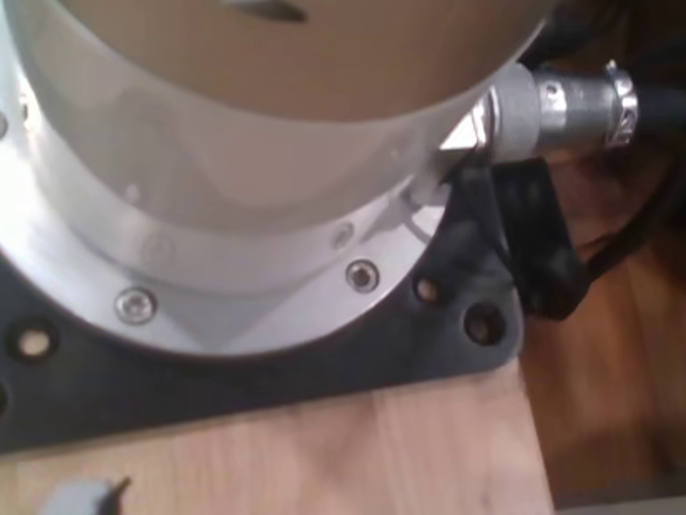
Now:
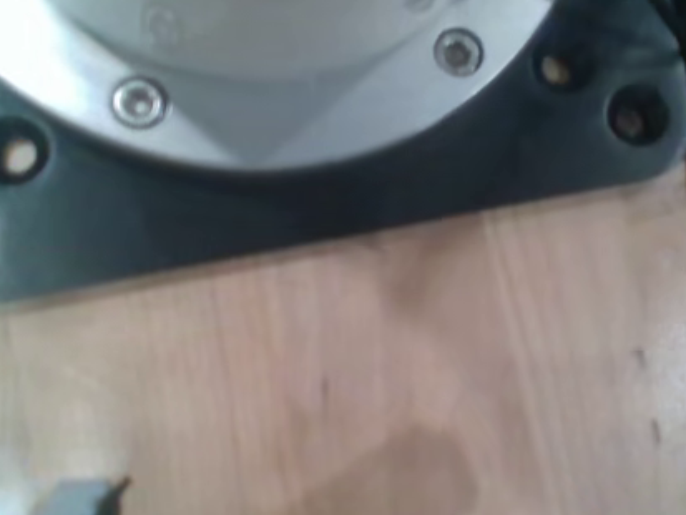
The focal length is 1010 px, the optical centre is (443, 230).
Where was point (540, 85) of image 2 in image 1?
[417, 300]
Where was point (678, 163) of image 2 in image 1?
[513, 358]
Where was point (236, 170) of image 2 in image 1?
[201, 355]
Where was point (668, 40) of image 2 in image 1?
[505, 273]
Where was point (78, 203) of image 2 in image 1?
[78, 378]
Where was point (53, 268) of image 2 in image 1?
[56, 426]
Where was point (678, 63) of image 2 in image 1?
[512, 289]
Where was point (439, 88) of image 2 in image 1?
[348, 301]
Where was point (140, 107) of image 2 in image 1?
[136, 309]
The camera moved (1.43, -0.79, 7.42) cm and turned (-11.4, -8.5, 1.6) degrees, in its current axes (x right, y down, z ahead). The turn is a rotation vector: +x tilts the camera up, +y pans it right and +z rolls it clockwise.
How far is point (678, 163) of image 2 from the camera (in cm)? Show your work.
Match in image 1: (513, 358)
Lens distortion: small
Corrected for the turn = (513, 358) rotated by (11.4, 8.5, -1.6) degrees = (667, 152)
Shift in x = 667 - 678 = -11 px
Pixels from centre = 667 - 443 = 224 px
Depth = (focal length * move right - pixels from centre * move ahead) / shift = (1010 * 1.43 - 224 * 7.42) / (-11) = (1444.3 - 1662.08) / (-11) = -217.78 / (-11) = 19.8 cm
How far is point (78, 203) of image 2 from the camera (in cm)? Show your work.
Match in image 1: (78, 378)
Lens distortion: small
Corrected for the turn = (78, 378) rotated by (11.4, 8.5, -1.6) degrees = (244, 181)
Shift in x = 244 - 78 = 166 px
Pixels from centre = 244 - 443 = -199 px
Depth = (focal length * move right - pixels from centre * move ahead) / shift = (1010 * 1.43 - (-199) * 7.42) / 166 = (1444.3 - (-1476.58)) / 166 = 2920.88 / 166 = 17.6 cm
